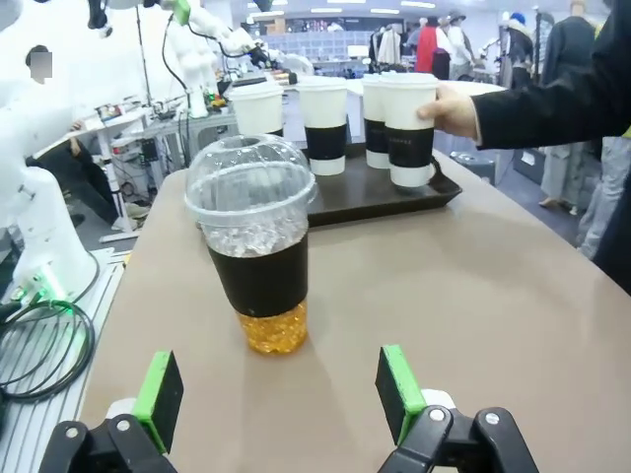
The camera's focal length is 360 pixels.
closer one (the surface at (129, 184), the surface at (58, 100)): surface at (58, 100)
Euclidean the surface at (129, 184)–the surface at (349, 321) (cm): 273.1
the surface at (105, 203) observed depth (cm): 230.4
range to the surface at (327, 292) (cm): 36.9
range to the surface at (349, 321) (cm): 33.0
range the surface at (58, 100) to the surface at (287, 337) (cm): 61.8
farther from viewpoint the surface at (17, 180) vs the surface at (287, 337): surface at (17, 180)
